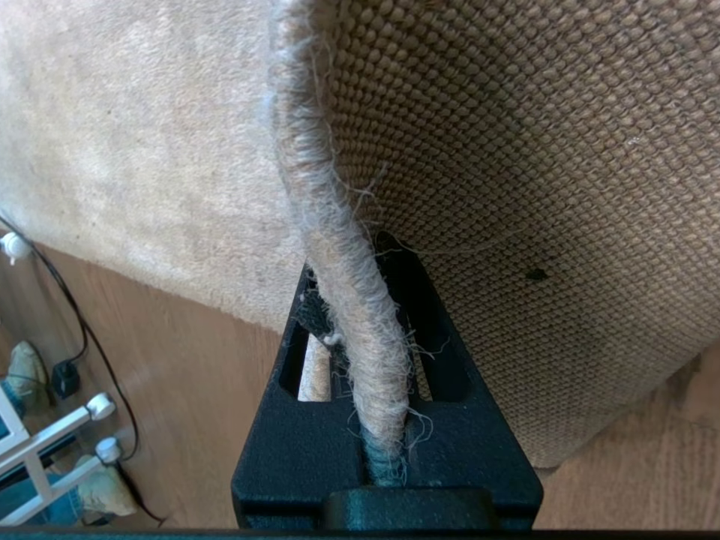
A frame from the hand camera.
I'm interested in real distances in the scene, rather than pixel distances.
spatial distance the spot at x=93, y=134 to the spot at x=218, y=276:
9.0 in
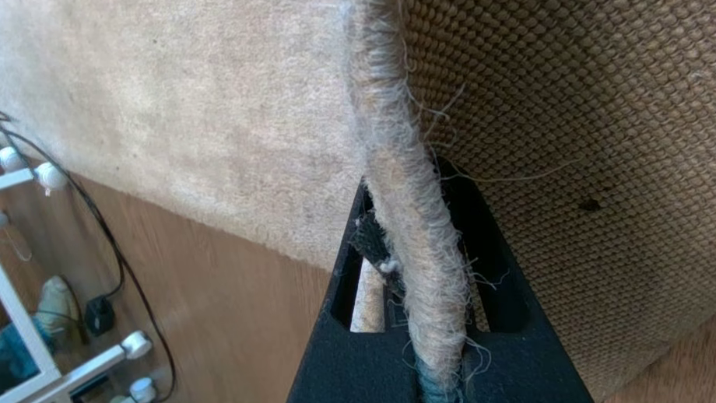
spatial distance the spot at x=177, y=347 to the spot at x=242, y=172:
19.4 in
